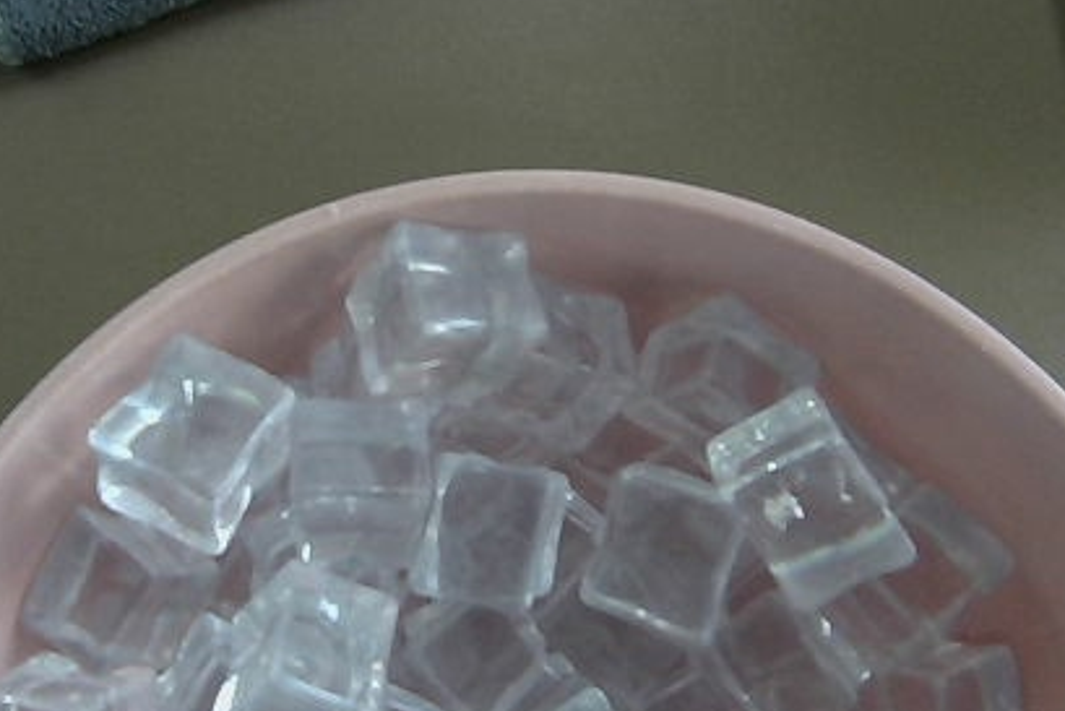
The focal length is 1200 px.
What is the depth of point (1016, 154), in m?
0.279
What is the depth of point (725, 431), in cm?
19.3
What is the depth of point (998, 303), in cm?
27.4
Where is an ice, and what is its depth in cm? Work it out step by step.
Location: (824, 529)
Opposite edges: (748, 537), (865, 468)
Apparent span = √((865 − 748)² + (537 − 468)²) = 136 px
Actual span ≈ 2.1 cm
Distance = focal length × actual span / apparent span = 1200 × 2.1 / 136 = 18.5 cm
